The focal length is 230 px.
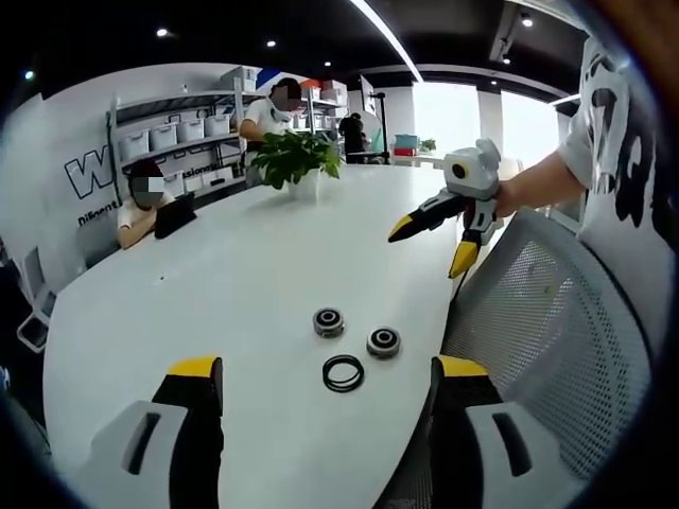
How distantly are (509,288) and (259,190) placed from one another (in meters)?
1.26

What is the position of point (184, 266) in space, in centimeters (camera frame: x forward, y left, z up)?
(48.5, 39.4, -2.2)

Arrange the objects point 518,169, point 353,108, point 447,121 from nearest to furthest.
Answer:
point 518,169, point 447,121, point 353,108

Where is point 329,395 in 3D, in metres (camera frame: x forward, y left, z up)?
(0.213, 0.007, -0.150)

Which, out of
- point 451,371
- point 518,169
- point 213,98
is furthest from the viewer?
point 518,169

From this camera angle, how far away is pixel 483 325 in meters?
0.23

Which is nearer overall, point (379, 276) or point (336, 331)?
point (336, 331)

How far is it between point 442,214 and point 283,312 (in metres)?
0.29

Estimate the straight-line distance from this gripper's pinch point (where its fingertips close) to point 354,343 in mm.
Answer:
170

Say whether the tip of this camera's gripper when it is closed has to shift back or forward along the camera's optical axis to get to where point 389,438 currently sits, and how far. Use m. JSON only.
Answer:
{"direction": "forward", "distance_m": 0.046}

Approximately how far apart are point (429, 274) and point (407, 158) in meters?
3.00

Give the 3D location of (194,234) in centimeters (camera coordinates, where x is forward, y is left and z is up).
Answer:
(68.0, 50.2, 8.3)

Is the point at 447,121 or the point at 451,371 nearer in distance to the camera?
the point at 451,371

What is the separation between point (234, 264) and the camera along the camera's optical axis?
1.569 feet

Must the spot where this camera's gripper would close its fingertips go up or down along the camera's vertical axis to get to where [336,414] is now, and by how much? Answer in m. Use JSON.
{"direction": "down", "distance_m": 0.103}

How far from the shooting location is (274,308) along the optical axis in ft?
1.13

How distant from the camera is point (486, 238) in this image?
225 mm

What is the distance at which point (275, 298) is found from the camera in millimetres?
366

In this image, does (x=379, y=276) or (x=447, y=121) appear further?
(x=447, y=121)

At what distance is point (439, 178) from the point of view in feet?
3.98

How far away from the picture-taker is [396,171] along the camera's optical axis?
4.744 ft

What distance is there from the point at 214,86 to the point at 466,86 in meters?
5.21

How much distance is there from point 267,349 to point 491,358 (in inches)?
10.85

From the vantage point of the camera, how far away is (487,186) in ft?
0.77

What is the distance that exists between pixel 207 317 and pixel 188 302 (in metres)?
0.08

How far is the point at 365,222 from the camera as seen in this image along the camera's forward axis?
635 mm

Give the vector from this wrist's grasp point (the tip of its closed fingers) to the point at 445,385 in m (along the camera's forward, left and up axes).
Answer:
(-0.036, -0.045, 0.002)
